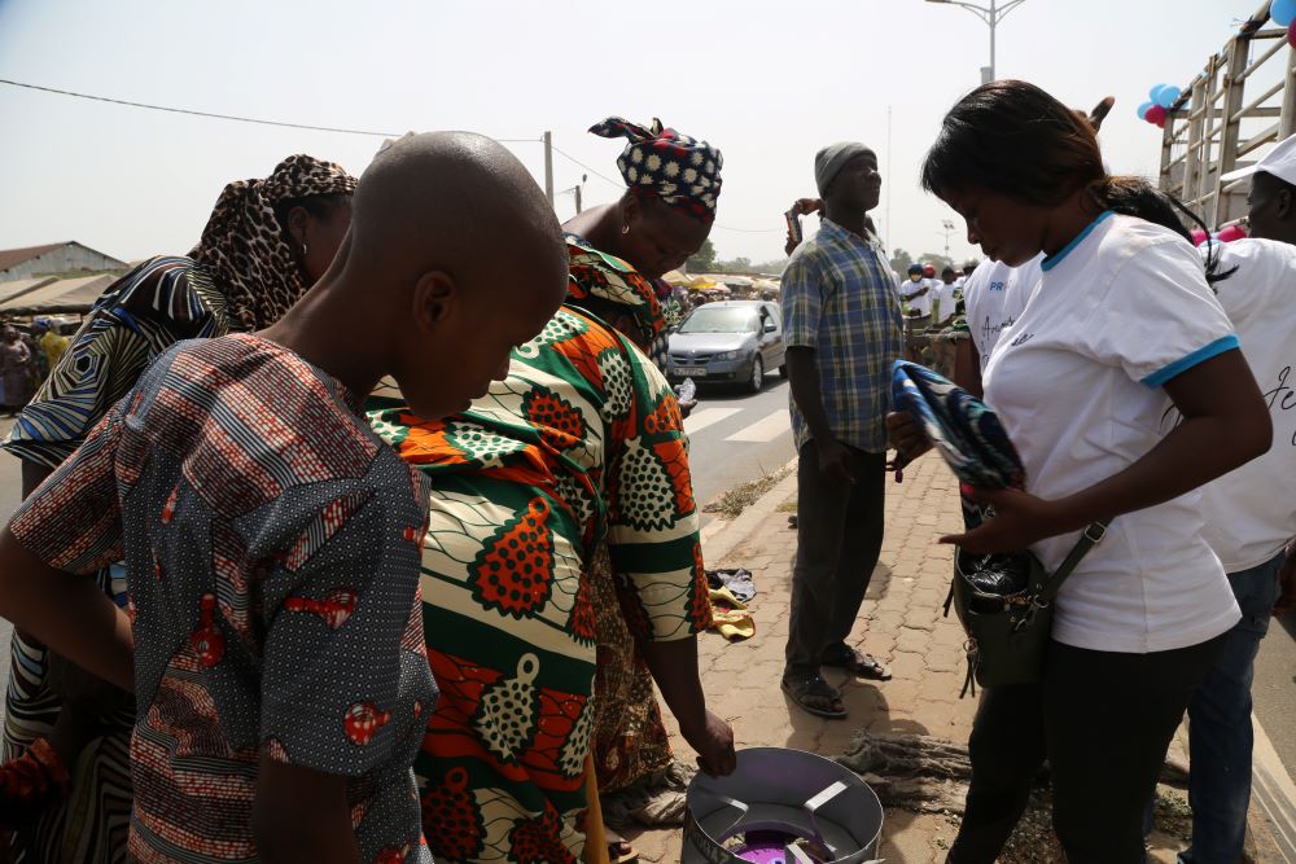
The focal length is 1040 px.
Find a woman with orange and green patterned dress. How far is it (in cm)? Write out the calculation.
Location: (636, 310)
Opposite edges: (616, 859), (657, 123)
Span in pixels = sqrt((657 - 616)**2 + (859 - 123)**2) = 737 px
True span ~ 129.9 cm
Depth = focal length * true span / span in pixels = 1040 * 129.9 / 737 = 183.3 cm
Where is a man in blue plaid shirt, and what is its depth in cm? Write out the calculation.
Location: (837, 422)
Opposite edges: (826, 714), (849, 143)
Span in pixels = sqrt((849 - 826)**2 + (714 - 143)**2) = 571 px
True span ~ 156.7 cm
Depth = focal length * true span / span in pixels = 1040 * 156.7 / 571 = 285.4 cm
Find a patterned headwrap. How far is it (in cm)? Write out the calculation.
Location: (261, 238)
Opposite edges: (230, 314), (303, 154)
Span in pixels = sqrt((303 - 230)**2 + (314 - 154)**2) = 176 px
True span ~ 32.6 cm
Depth = focal length * true span / span in pixels = 1040 * 32.6 / 176 = 192.6 cm
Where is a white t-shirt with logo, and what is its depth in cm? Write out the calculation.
Location: (1113, 422)
Opposite edges: (1098, 220), (1137, 652)
Span in pixels = sqrt((1137 - 1098)**2 + (652 - 220)**2) = 434 px
True span ~ 65.2 cm
Depth = focal length * true span / span in pixels = 1040 * 65.2 / 434 = 156.2 cm
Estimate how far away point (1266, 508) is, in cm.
195.8
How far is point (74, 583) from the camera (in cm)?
119.6
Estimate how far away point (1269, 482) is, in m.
1.94
